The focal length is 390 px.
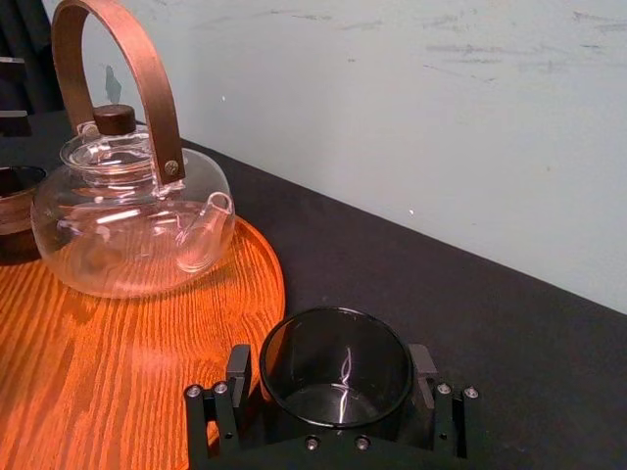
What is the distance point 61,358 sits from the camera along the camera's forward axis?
234 mm

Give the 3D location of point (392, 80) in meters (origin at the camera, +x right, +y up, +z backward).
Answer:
(0.069, 0.144, -0.346)

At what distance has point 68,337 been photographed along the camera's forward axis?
249 millimetres

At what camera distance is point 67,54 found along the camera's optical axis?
27.6 centimetres

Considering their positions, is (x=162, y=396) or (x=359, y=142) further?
(x=359, y=142)

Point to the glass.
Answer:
(337,387)

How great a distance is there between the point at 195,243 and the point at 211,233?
1.3cm

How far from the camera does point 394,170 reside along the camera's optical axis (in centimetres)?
38.1

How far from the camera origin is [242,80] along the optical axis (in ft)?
1.57

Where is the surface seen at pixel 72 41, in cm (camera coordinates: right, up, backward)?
(-17.2, 14.1, -27.1)

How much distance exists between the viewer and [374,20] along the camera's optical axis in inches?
13.19

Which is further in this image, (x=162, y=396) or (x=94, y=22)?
(x=94, y=22)

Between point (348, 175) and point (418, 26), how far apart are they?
159 millimetres

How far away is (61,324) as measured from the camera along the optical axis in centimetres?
25.8

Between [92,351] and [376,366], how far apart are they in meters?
0.18

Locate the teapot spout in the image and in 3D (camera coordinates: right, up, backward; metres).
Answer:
[207,220], at (-0.070, 0.013, -0.248)

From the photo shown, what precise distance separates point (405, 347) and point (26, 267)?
0.31 m

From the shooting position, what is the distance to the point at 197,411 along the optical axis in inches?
5.69
